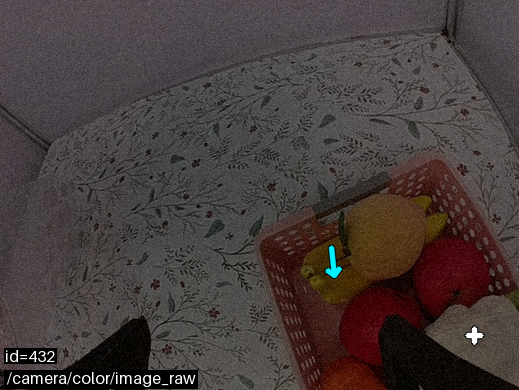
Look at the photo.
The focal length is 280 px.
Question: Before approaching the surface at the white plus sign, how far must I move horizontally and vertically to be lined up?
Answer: right by 148 mm, down by 60 mm

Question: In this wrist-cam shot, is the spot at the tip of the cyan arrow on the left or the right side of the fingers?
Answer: right

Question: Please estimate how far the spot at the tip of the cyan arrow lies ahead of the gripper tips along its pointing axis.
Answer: 126 mm

